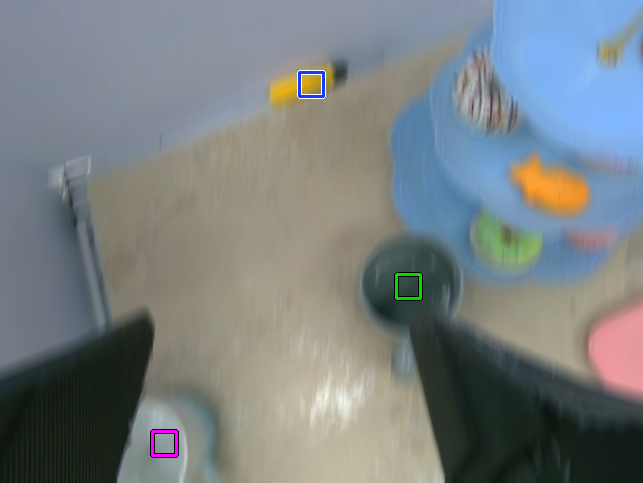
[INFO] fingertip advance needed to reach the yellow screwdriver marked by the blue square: 17 inches.
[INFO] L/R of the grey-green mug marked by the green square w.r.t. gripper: Right.
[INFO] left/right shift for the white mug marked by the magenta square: 6 inches left.
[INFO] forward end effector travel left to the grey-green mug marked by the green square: 7 inches.
